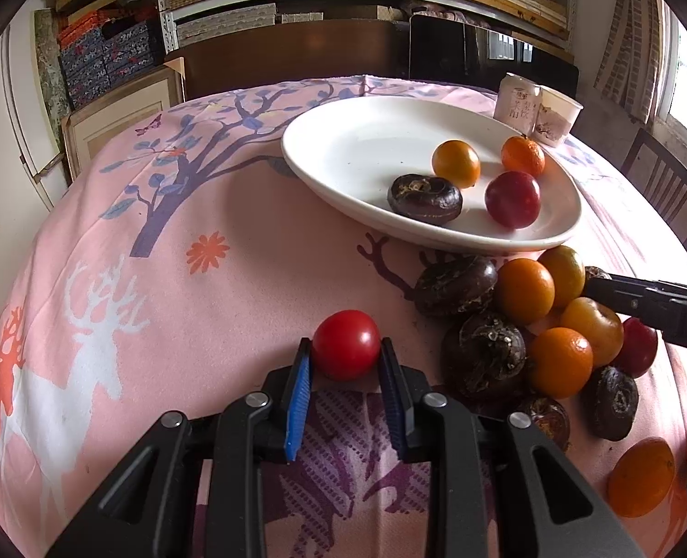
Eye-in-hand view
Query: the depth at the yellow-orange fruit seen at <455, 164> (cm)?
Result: 17.8 cm
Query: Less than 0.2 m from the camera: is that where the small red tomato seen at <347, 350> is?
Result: yes
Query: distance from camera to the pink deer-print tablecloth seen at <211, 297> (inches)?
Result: 5.8 in
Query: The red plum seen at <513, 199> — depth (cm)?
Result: 15.0 cm
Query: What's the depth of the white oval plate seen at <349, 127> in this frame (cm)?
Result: 25.5 cm
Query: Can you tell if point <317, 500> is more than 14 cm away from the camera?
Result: no
